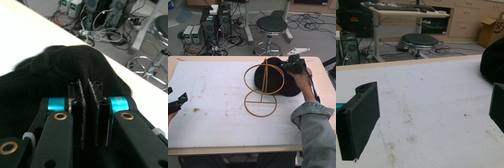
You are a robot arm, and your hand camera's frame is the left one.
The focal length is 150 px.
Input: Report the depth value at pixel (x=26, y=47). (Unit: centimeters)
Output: about 29.9 centimeters
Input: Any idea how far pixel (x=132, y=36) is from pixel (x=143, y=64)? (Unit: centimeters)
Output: about 44.0 centimeters
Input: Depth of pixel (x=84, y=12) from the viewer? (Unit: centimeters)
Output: about 146.5 centimeters
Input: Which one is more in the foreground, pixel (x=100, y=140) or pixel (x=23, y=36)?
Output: pixel (x=100, y=140)
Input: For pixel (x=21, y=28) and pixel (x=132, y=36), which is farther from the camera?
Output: pixel (x=132, y=36)
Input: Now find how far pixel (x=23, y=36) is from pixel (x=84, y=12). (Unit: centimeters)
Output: about 129.3 centimeters
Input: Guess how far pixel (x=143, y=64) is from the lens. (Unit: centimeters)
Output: about 133.6 centimeters
